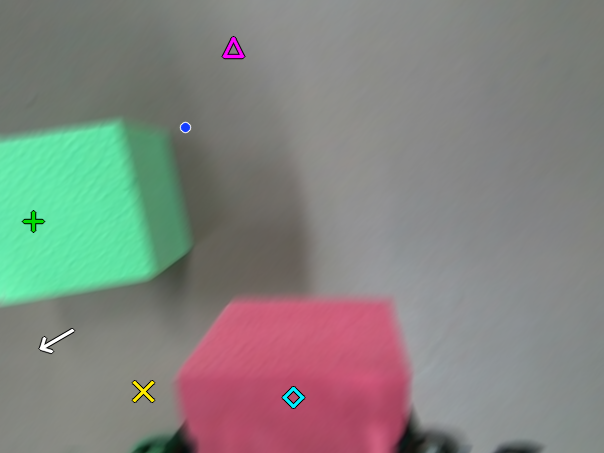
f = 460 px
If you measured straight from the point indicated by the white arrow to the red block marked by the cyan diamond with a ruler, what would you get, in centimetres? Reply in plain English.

Best guess: 18.9 centimeters.

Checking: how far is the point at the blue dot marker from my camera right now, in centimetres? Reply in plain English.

It's about 23.6 centimeters away.

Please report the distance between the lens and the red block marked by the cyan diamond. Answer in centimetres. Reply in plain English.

It's roughly 11.6 centimeters from the lens.

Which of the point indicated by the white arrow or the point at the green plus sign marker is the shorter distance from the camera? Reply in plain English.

The point at the green plus sign marker is nearer the lens.

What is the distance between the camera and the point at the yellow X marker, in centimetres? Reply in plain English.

The point at the yellow X marker sits about 25.1 centimeters away.

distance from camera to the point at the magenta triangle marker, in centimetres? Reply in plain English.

Depth: 23.2 centimeters.

